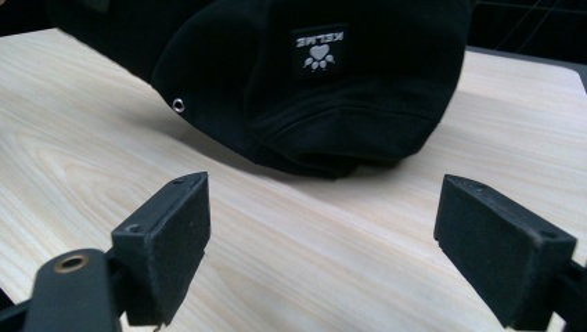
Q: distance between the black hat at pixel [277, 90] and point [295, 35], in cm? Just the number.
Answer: 3.6
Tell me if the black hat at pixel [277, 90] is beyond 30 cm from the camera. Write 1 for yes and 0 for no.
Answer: 0
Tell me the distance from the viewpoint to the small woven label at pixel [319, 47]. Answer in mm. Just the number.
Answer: 182
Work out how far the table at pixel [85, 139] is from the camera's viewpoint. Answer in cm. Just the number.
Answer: 26.0
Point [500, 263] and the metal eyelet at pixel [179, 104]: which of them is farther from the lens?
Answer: metal eyelet at pixel [179, 104]
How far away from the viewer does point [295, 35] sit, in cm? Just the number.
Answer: 17.7
